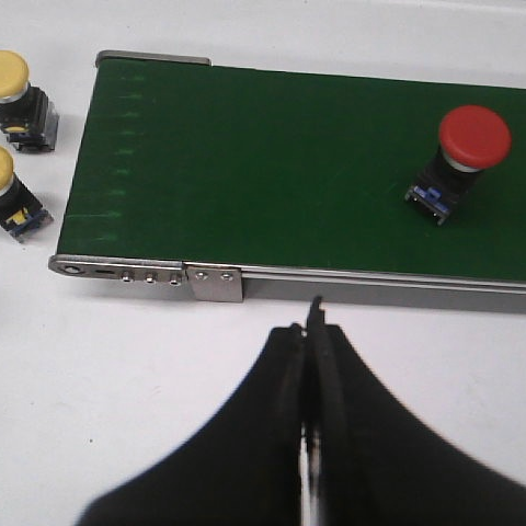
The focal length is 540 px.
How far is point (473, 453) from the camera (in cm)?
36.2
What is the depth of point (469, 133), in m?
0.291
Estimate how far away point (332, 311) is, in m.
0.394
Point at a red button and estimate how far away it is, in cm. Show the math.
Pixel: (475, 136)
Edges: (439, 136), (510, 136)
Size in the image = 510 - 439 = 71 px
Physical size ≈ 3.7 cm
Depth = focal length * physical size / size in the image = 540 * 3.7 / 71 = 28.1 cm
